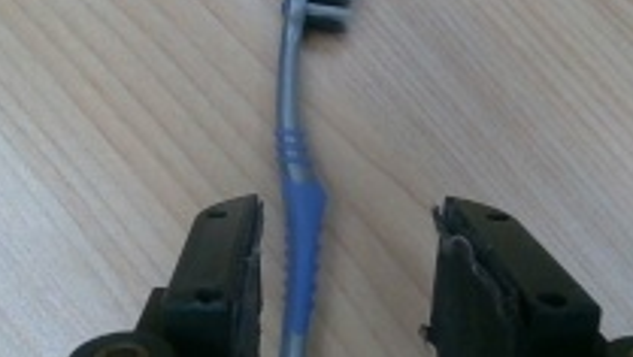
What depth does the camera see the surface at x=598, y=325 at, in inches?
Answer: about 2.9 inches
is the surface at x=204, y=343 nearer to camera compared to the surface at x=143, y=183
Answer: yep
How far off is the toothbrush at x=301, y=225 from whoever took this picture, in inches?
Answer: about 6.4 inches
Say the depth of the surface at x=274, y=68. I need it in inches.
Answer: about 7.0 inches
Camera-to-surface at x=231, y=291 range, in inches?
Answer: about 3.1 inches
What's the depth of the surface at x=134, y=22 in this frame, in inches?
Answer: about 6.9 inches
What's the depth of the surface at x=255, y=19 in this frame, in inches?
Answer: about 7.0 inches
